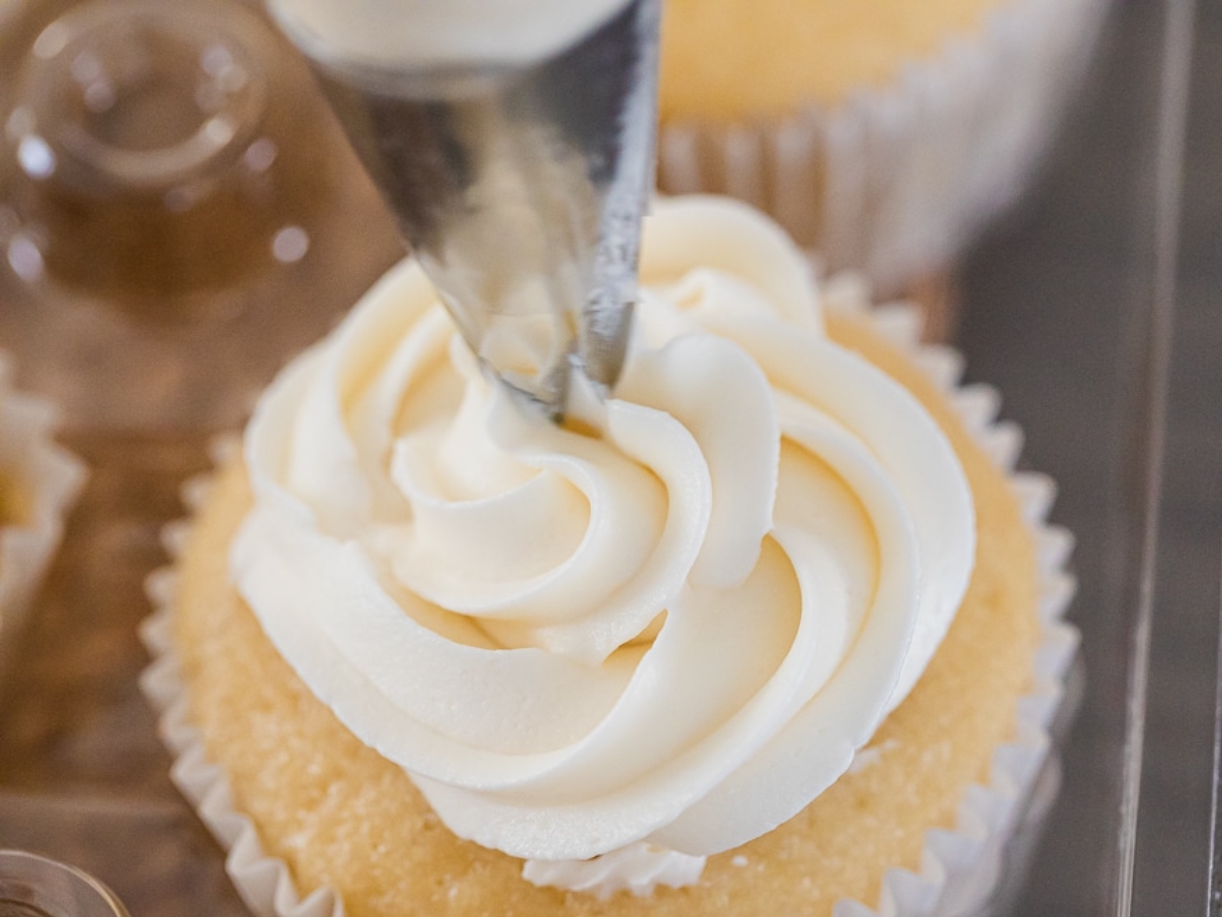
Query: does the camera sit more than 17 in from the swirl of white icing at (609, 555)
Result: nope
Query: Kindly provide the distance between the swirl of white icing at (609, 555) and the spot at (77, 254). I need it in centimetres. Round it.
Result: 9 cm
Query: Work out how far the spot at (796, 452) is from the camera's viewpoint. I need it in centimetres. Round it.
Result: 19 cm
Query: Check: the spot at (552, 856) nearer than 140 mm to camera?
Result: nope
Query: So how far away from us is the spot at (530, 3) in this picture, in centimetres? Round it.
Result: 14 cm
